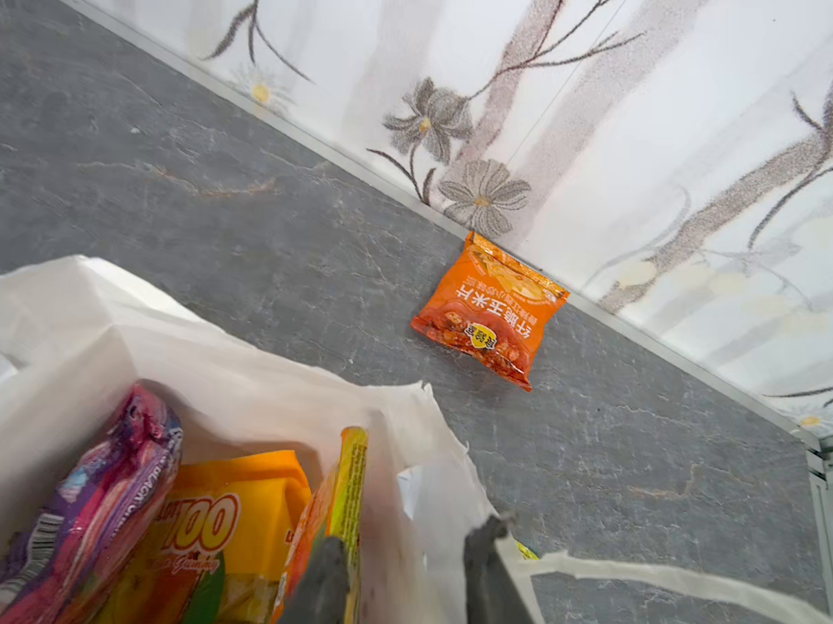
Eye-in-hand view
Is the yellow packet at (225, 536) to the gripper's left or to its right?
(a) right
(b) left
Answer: (b)
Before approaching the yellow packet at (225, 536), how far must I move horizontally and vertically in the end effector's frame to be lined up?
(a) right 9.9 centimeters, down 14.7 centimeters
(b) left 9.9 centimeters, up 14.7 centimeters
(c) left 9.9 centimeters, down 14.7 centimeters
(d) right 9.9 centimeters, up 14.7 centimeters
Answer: (c)
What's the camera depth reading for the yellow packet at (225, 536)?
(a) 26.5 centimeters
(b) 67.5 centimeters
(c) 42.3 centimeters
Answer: (a)
